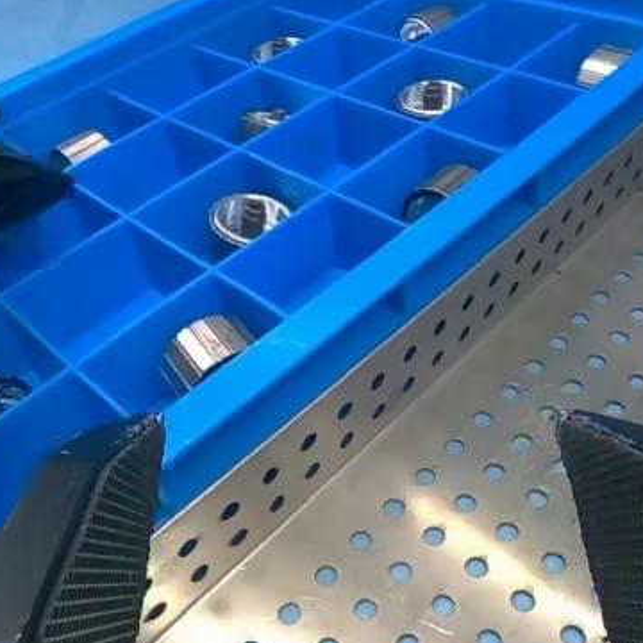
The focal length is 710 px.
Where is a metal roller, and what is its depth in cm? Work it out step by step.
Pixel: (215, 338)
Edge pixels: (164, 375), (238, 322)
Size in the image = sqrt((238 - 164)^2 + (375 - 322)^2) = 91 px
Physical size ≈ 3.4 cm
Depth = focal length * physical size / size in the image = 710 * 3.4 / 91 = 26.5 cm
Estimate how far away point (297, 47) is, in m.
0.38
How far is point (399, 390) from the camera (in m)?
0.25
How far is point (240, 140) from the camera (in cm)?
37.8
